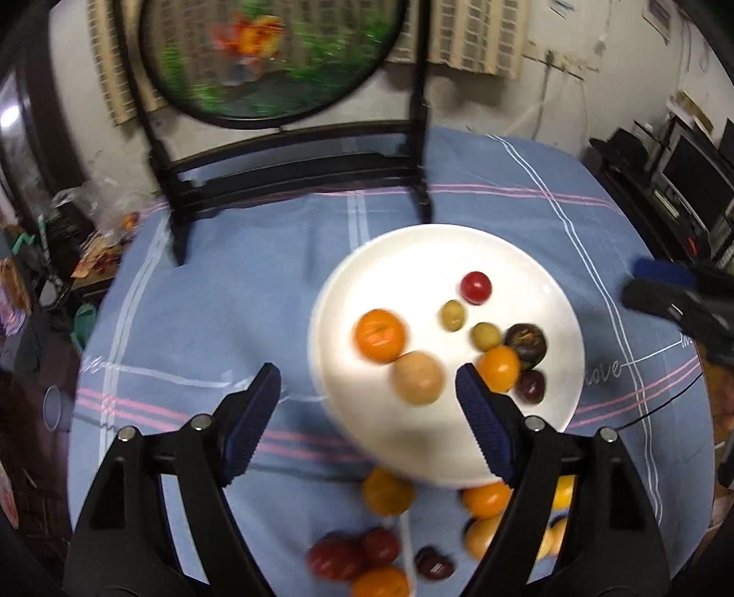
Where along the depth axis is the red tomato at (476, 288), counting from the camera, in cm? The camera is 26cm from the red tomato at (476, 288).
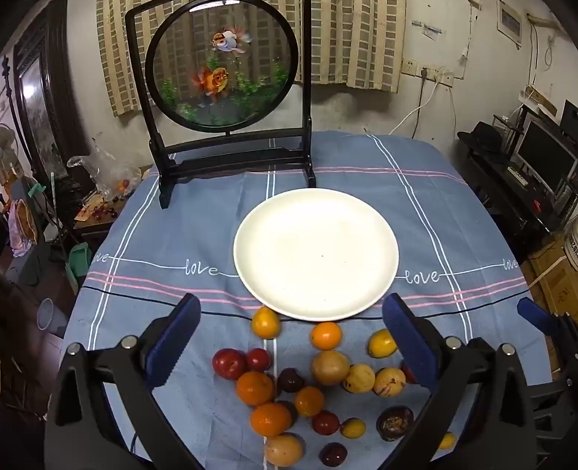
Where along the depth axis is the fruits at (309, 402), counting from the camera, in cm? The camera is 20cm from the fruits at (309, 402).
